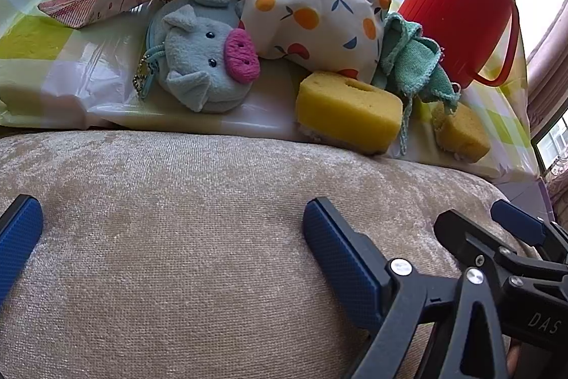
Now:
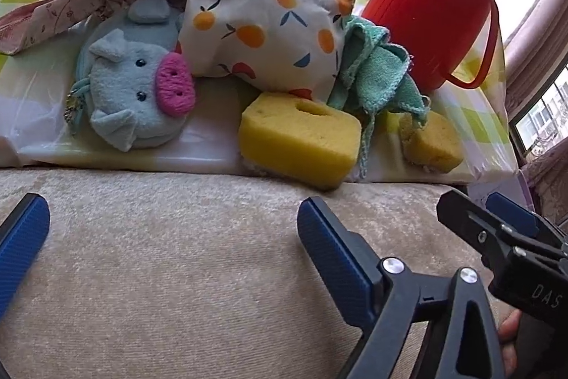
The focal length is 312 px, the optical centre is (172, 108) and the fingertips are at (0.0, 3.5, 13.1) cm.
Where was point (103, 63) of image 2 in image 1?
[178, 32]
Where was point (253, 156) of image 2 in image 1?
[309, 122]
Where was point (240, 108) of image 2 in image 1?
[294, 84]
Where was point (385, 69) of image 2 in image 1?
[420, 59]
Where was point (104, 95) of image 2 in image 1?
[180, 58]
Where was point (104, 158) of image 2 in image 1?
[173, 120]
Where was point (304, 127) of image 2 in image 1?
[354, 97]
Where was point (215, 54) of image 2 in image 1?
[274, 34]
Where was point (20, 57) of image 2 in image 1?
[86, 31]
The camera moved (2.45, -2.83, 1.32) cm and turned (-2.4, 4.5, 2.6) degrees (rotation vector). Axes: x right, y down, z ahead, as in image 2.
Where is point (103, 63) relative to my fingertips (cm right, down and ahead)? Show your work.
In image 1: (178, 32)
Lens distortion: small
Without the rotation = (178, 32) rotated by (2.4, -4.5, -2.6) degrees = (150, 18)
Disparity in x = 150 - 103 = 47 px
Pixels from centre = 150 - 172 = -22 px
Depth = (focal length × move right - pixels from centre × move ahead) / disparity = (312 × 2.45 - (-22) × 1.32) / 47 = (764.4 - (-29.04)) / 47 = 793.44 / 47 = 16.9 cm
Right of the camera = (x - centre x) × depth / focal length = (103 - 172) × 16.9 / 312 = -3.7 cm
Down from the camera = (y - centre y) × depth / focal length = (63 - 108) × 16.9 / 312 = -2.4 cm
Offset = (right, down, depth) - fingertips = (-3.7, -2.4, 16.9) - (0.0, 3.5, 13.1) = (-3.7, -5.9, 3.8) cm
Would closing now pinch that exact spot? no
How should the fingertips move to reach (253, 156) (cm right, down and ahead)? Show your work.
In image 1: (309, 122)
Lens distortion: small
Without the rotation = (309, 122) rotated by (2.4, -4.5, -2.6) degrees = (281, 103)
Disparity in y = 103 - 156 = -53 px
Pixels from centre = 103 - 108 = -5 px
Depth = (focal length × move down - pixels from centre × move ahead) / disparity = (312 × (-2.83) - (-5) × 1.32) / (-53) = (-882.96 - (-6.6)) / (-53) = -876.36 / (-53) = 16.5 cm
Right of the camera = (x - centre x) × depth / focal length = (253 - 172) × 16.5 / 312 = 4.3 cm
Down from the camera = (y - centre y) × depth / focal length = (156 - 108) × 16.5 / 312 = 2.5 cm
Offset = (right, down, depth) - fingertips = (4.3, 2.5, 16.5) - (0.0, 3.5, 13.1) = (4.3, -1.0, 3.4) cm
Would closing now pinch that exact spot? no
